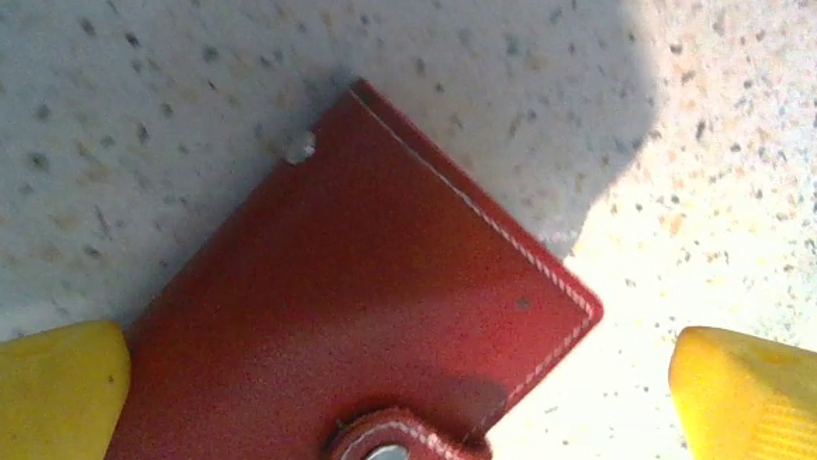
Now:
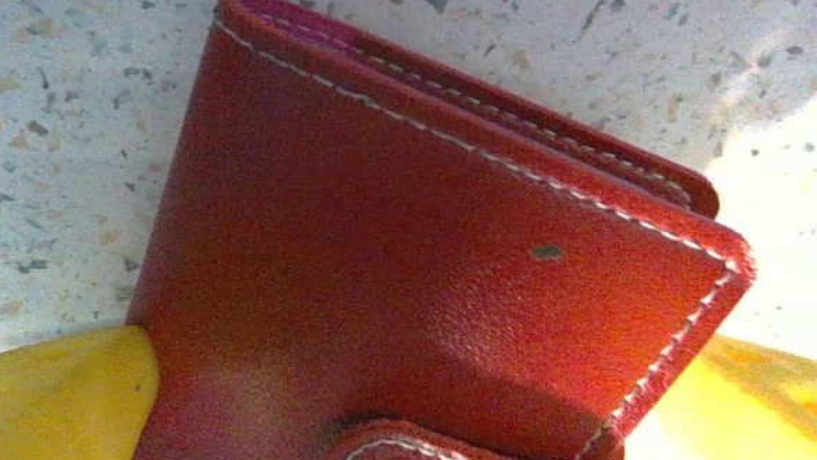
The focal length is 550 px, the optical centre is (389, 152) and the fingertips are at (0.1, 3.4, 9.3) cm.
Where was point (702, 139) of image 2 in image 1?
[601, 203]
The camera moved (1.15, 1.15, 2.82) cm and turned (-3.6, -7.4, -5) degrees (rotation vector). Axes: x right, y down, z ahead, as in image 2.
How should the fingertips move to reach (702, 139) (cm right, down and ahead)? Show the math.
In image 1: (601, 203)
Lens distortion: small
Corrected for the turn = (601, 203) rotated by (3.6, 7.4, 5) degrees = (682, 193)
Shift in y = 193 - 139 = 54 px
Pixels from centre = 193 - 152 = 41 px
Depth = (focal length * move down - pixels from centre * move ahead) / shift = (550 * 1.15 - 41 * 2.82) / 54 = (632.5 - 115.62) / 54 = 516.88 / 54 = 9.6 cm
Right of the camera = (x - centre x) * depth / focal length = (702 - 389) * 9.6 / 550 = 5.5 cm
Down from the camera = (y - centre y) * depth / focal length = (139 - 152) * 9.6 / 550 = -0.2 cm
From the fingertips = (right, down, depth) - fingertips = (5.5, -0.2, 9.6) - (0.1, 3.4, 9.3) = (5.4, -3.6, 0.3) cm
Would the fingertips close on that exact spot? no
